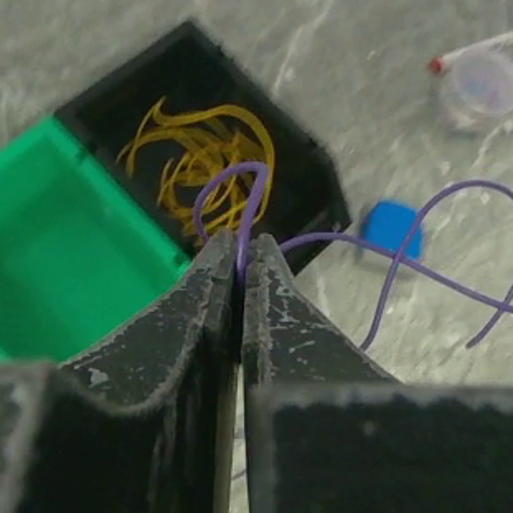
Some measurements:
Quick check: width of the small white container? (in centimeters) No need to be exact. 7 cm
